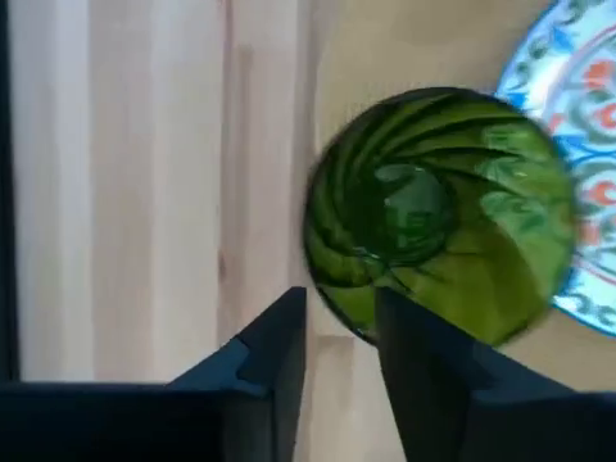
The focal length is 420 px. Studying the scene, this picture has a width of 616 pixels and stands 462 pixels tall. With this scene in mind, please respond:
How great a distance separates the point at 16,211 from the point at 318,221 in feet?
0.78

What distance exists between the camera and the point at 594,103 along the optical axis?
229 millimetres

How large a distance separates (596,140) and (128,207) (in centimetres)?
28.0

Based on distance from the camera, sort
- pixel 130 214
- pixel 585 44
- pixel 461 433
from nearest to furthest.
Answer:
pixel 461 433 → pixel 585 44 → pixel 130 214

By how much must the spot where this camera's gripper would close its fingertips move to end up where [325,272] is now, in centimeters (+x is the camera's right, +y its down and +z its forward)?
(-0.4, -0.6, 3.3)

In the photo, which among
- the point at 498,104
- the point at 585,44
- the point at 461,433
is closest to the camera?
the point at 461,433

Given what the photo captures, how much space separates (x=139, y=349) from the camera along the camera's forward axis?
273 mm

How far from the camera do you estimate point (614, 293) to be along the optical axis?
0.23m

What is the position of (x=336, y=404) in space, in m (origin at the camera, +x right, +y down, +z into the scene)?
(0.018, 0.110, 0.262)

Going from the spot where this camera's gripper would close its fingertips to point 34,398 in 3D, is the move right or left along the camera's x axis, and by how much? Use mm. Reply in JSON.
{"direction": "left", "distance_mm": 32}

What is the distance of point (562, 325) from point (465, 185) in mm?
159

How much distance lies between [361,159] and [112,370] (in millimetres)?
235

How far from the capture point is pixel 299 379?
0.09 metres

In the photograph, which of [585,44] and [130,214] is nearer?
[585,44]

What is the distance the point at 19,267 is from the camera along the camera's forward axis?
276 millimetres

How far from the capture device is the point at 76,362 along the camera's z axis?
0.912 ft

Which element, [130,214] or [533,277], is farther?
[130,214]

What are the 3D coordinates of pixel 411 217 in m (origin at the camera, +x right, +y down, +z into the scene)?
(0.034, -0.004, 0.138)

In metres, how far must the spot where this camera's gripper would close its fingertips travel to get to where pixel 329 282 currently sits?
0.03

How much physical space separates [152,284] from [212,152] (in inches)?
3.70

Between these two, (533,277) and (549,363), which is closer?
(533,277)

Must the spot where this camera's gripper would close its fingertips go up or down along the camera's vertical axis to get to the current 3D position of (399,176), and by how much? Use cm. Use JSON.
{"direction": "up", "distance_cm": 3.8}

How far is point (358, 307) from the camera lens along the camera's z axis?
14.2 cm

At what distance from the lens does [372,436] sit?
26.1 centimetres

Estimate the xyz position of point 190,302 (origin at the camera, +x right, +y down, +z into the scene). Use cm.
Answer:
(-7.6, 4.6, 26.7)

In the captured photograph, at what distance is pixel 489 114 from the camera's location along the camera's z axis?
13.2 centimetres

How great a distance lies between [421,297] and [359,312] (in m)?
0.02
